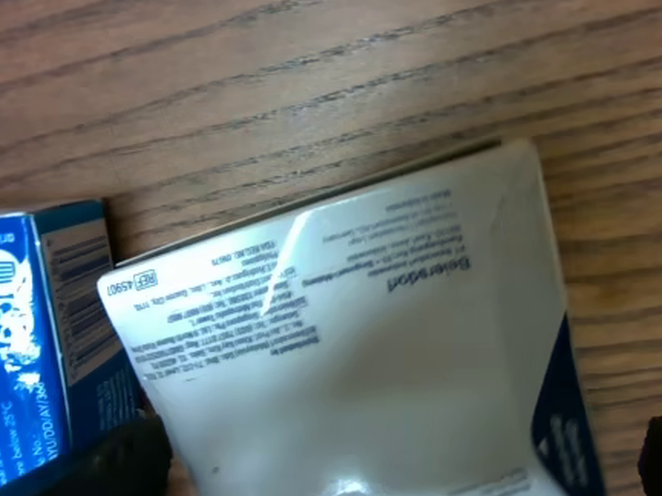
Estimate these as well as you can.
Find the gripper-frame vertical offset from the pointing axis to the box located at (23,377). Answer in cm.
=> up 1cm
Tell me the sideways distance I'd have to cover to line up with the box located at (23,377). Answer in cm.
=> left 7cm
